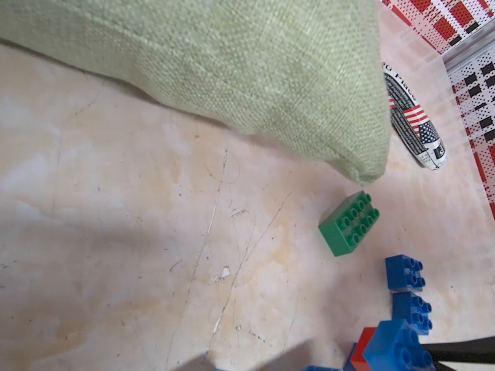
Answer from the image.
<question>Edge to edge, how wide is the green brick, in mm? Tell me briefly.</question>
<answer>Looks like 35 mm.</answer>
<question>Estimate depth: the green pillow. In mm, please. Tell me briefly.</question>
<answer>About 114 mm from the camera.</answer>
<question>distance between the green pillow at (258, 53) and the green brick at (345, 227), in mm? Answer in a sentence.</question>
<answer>It comes to 164 mm.</answer>
